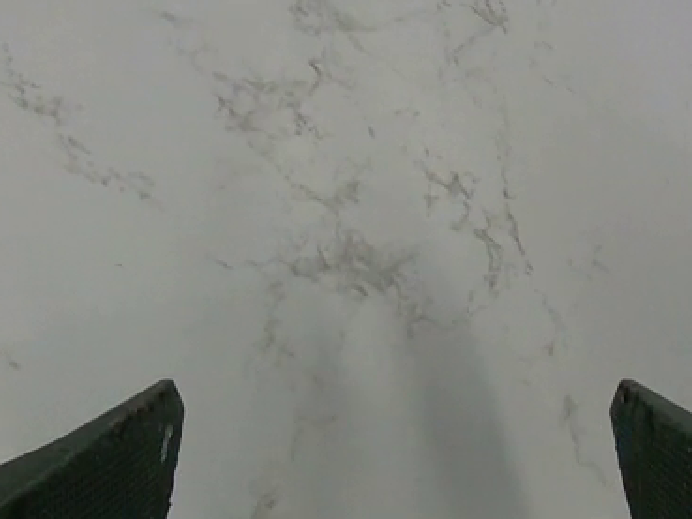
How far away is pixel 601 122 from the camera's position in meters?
0.266

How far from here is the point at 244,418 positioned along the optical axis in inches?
8.92

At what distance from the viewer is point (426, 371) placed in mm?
231

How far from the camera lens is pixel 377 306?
24.0cm

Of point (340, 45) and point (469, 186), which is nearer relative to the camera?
point (469, 186)

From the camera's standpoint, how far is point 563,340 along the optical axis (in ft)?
0.770

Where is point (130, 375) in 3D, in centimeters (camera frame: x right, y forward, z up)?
(-6.7, 23.2, -3.6)

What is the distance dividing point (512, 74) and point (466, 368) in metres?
0.115

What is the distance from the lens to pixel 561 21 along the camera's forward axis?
0.928ft

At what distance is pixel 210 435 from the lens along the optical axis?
8.84 inches

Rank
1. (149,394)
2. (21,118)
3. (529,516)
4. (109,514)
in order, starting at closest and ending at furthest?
(109,514) → (149,394) → (529,516) → (21,118)

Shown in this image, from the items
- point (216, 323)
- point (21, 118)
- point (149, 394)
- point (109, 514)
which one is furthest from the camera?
point (21, 118)

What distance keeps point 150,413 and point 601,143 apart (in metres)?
0.195

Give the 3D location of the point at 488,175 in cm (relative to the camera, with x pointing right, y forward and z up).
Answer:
(5.1, 25.8, 3.0)

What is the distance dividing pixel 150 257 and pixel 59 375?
0.153 feet

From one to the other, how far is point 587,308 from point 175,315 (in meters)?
0.135

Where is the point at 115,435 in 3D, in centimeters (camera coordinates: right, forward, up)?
(-3.7, 11.8, -2.8)

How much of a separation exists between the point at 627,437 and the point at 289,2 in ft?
0.703

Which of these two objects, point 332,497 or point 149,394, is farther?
point 332,497

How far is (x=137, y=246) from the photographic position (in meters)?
0.248

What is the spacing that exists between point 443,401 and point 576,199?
87 millimetres

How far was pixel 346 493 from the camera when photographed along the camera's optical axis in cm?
21.8
